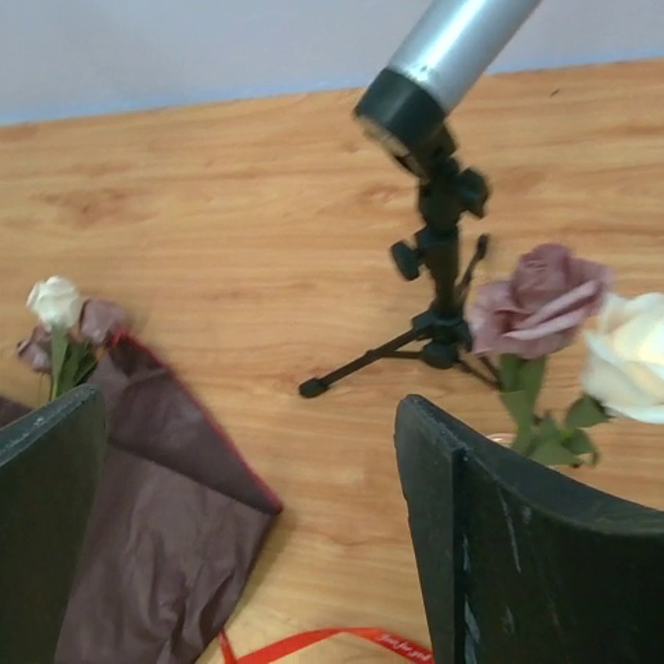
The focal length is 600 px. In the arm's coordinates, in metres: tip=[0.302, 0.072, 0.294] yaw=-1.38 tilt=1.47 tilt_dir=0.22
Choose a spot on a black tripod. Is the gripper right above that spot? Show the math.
Black tripod: at (451, 192)
Where the gripper would land: (380, 594)
Offset right in the image ≈ 0.069 m
Offset up in the image ≈ 0.131 m
Image right, in the arm's axes = (cos(yaw), sin(yaw)) = (cos(-1.38), sin(-1.38)) = (0.190, -0.982)
Image up, in the arm's axes = (-sin(yaw), cos(yaw)) = (0.982, 0.190)
Move = offset right × image right + offset up × image up = 0.069 × (0.190, -0.982) + 0.131 × (0.982, 0.190) = (0.142, -0.043) m
Goal = tip + move = (0.302, 0.072) + (0.142, -0.043) = (0.444, 0.029) m
Length of the move = √(0.142² + (-0.043)²) = 0.148 m
Lined up (within 0.02 m)? 0.148 ≥ 0.02, so no
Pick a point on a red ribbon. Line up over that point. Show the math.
Red ribbon: at (386, 639)
Where the gripper would land: (380, 594)
Offset right in the image ≈ 0.001 m
Offset up in the image ≈ -0.026 m
Image right, in the arm's axes = (cos(yaw), sin(yaw)) = (cos(-1.38), sin(-1.38)) = (0.190, -0.982)
Image up, in the arm's axes = (-sin(yaw), cos(yaw)) = (0.982, 0.190)
Move = offset right × image right + offset up × image up = 0.001 × (0.190, -0.982) + (-0.026) × (0.982, 0.190) = (-0.025, -0.006) m
Goal = tip + move = (0.302, 0.072) + (-0.025, -0.006) = (0.277, 0.066) m
Length of the move = √((-0.025)² + (-0.006)²) = 0.026 m
Lined up already (within 0.02 m)? 0.026 ≥ 0.02, so no
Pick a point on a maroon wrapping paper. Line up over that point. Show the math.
Maroon wrapping paper: at (186, 508)
Where the gripper would land: (380, 594)
Offset right in the image ≈ -0.119 m
Offset up in the image ≈ 0.053 m
Image right, in the arm's axes = (cos(yaw), sin(yaw)) = (cos(-1.38), sin(-1.38)) = (0.190, -0.982)
Image up, in the arm's axes = (-sin(yaw), cos(yaw)) = (0.982, 0.190)
Move = offset right × image right + offset up × image up = -0.119 × (0.190, -0.982) + 0.053 × (0.982, 0.190) = (0.029, 0.127) m
Goal = tip + move = (0.302, 0.072) + (0.029, 0.127) = (0.331, 0.199) m
Length of the move = √(0.029² + 0.127²) = 0.130 m
Lined up already (within 0.02 m)? 0.130 ≥ 0.02, so no
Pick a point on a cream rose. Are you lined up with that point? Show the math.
Cream rose: at (659, 370)
Where the gripper would land: (380, 594)
Offset right in the image ≈ 0.114 m
Offset up in the image ≈ 0.023 m
Image right, in the arm's axes = (cos(yaw), sin(yaw)) = (cos(-1.38), sin(-1.38)) = (0.190, -0.982)
Image up, in the arm's axes = (-sin(yaw), cos(yaw)) = (0.982, 0.190)
Move = offset right × image right + offset up × image up = 0.114 × (0.190, -0.982) + 0.023 × (0.982, 0.190) = (0.044, -0.108) m
Goal = tip + move = (0.302, 0.072) + (0.044, -0.108) = (0.346, -0.036) m
Length of the move = √(0.044² + (-0.108)²) = 0.117 m
Lined up (within 0.02 m)? 0.117 ≥ 0.02, so no
